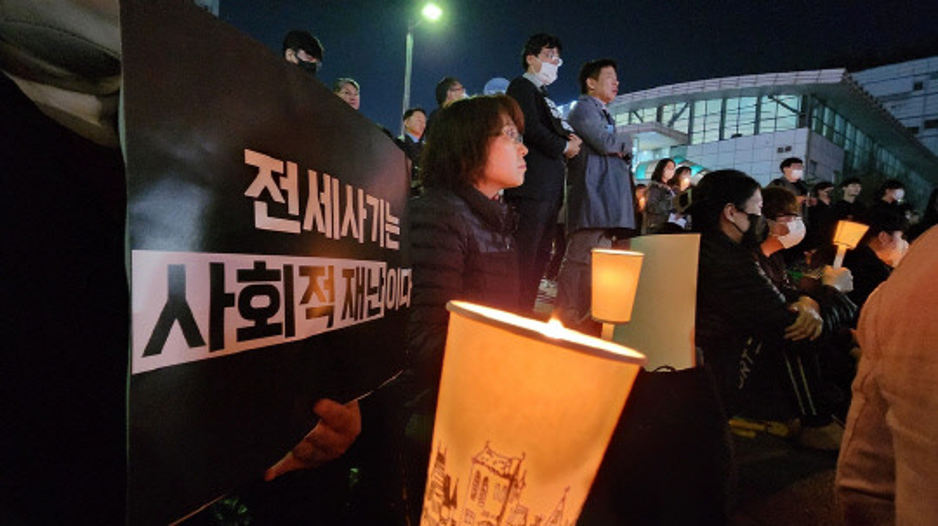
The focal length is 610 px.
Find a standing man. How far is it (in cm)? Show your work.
Pixel: (541, 162)
Opposite edges: (530, 311), (544, 33)
Apparent size = √((544 − 530)² + (311 − 33)²) = 278 px
Physical size ≈ 145.4 cm
Distance = focal length × physical size ÷ apparent size = 610 × 145.4 ÷ 278 = 319.0 cm
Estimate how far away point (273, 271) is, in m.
0.862
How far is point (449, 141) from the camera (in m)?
1.944
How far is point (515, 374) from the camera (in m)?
0.774
